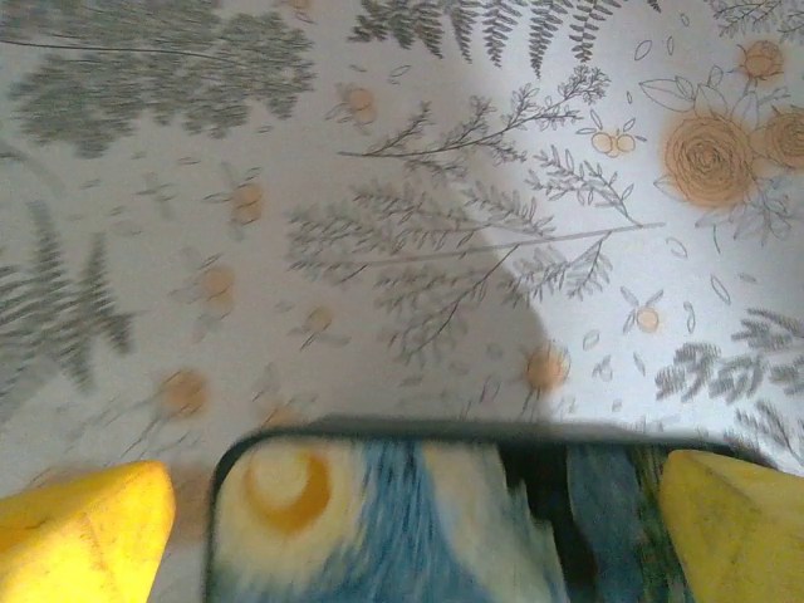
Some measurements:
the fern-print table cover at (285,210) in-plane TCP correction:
left: 5.1 cm / up: 1.9 cm
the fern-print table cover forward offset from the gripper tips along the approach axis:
12.3 cm
